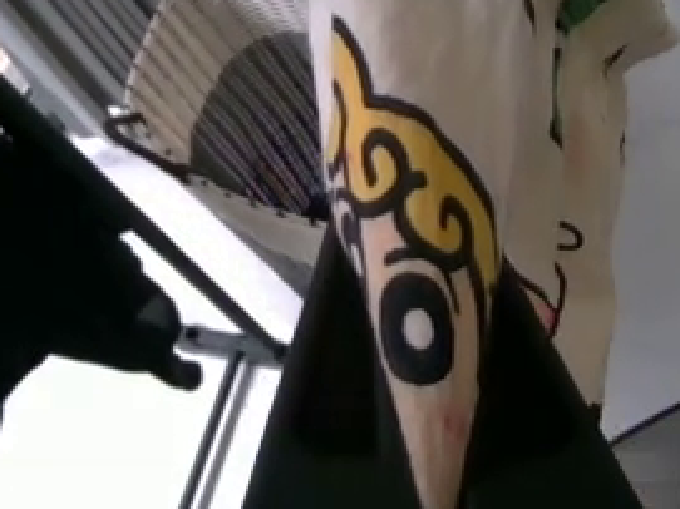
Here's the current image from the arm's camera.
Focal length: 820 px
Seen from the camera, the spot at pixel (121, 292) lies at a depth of 89.3 centimetres.
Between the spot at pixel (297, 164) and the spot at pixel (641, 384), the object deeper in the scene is the spot at pixel (297, 164).
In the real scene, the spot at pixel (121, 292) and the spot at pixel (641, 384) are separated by 70.0 centimetres, point to point.
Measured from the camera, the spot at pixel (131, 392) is 140.4 centimetres away.
